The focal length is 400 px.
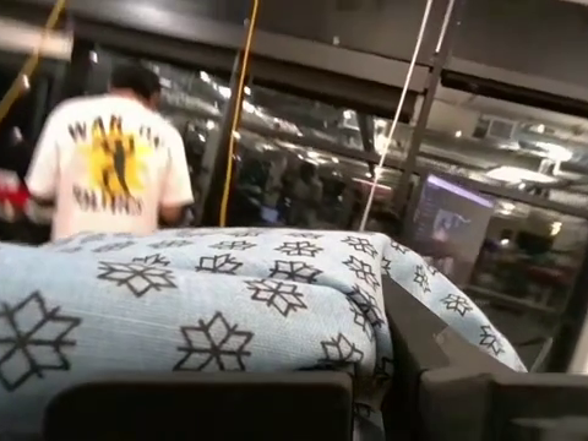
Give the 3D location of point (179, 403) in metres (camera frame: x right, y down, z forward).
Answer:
(-0.010, 0.017, 0.036)

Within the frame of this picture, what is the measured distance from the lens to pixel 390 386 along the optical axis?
0.237ft

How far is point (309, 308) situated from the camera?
2.89 inches

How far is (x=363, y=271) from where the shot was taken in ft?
0.286

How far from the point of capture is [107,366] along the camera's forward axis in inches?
2.51

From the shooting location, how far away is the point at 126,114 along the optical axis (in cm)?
139.9

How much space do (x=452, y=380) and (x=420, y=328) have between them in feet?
0.070

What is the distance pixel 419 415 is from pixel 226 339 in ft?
0.108

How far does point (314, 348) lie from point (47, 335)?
43 mm

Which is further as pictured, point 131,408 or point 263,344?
point 263,344

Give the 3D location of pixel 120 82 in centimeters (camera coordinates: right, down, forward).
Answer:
(-61.9, -49.4, 145.5)

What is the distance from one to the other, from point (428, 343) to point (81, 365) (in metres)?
0.057

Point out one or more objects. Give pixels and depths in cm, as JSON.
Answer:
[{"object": "teal cloth", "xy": [337, 350], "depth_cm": 6.5}]

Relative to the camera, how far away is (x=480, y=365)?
2.34 inches

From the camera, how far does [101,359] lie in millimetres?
64

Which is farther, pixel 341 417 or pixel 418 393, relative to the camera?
pixel 418 393

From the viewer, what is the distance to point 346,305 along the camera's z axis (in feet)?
0.252
